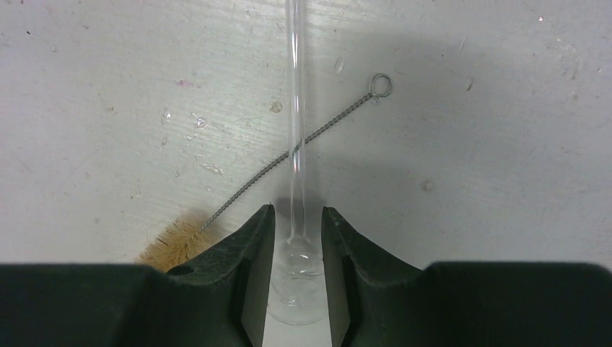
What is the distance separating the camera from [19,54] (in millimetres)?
145

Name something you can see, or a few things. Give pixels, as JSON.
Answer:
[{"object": "clear glass tube", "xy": [295, 108]}, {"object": "wire brush", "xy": [174, 244]}]

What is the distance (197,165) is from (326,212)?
0.070 metres

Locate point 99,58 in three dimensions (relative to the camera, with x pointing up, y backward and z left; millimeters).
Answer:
(52, -141, 93)

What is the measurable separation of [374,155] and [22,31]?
0.170 metres

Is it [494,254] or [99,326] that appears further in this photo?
[494,254]

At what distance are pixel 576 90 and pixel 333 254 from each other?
118mm

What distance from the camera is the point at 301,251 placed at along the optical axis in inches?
6.51

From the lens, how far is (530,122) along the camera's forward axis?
130 mm

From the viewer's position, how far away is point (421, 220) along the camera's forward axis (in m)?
0.151

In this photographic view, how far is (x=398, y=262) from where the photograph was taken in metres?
0.082

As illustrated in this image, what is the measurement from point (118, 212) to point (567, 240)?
0.747 feet

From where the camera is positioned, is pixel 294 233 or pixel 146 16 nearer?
pixel 146 16

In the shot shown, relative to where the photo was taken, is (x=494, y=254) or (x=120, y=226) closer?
(x=494, y=254)

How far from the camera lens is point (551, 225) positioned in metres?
0.145

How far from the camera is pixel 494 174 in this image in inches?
5.49

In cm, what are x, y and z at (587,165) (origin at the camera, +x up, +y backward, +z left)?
(0.3, -13.3, -12.2)

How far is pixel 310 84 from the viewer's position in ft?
0.442
